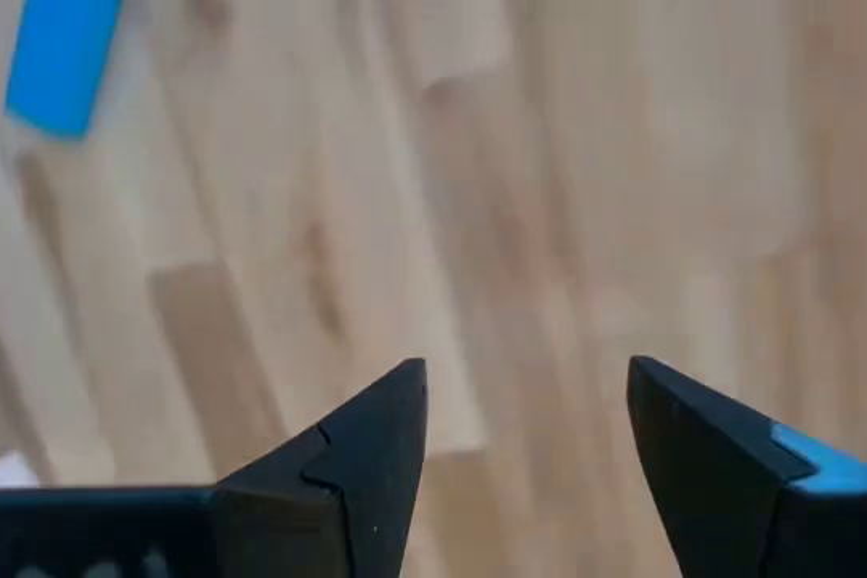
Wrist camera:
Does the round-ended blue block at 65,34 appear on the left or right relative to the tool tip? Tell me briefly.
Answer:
Left!
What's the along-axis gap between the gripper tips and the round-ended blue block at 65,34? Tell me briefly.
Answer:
The round-ended blue block at 65,34: 120 millimetres.
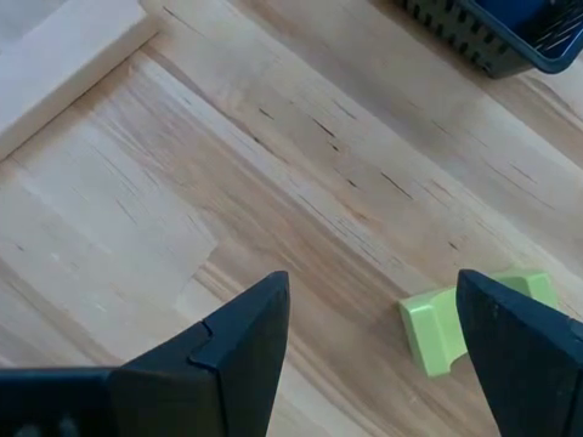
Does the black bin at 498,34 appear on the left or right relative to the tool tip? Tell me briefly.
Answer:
Right!
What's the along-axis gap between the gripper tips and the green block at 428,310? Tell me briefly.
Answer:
The green block at 428,310: 45 millimetres.
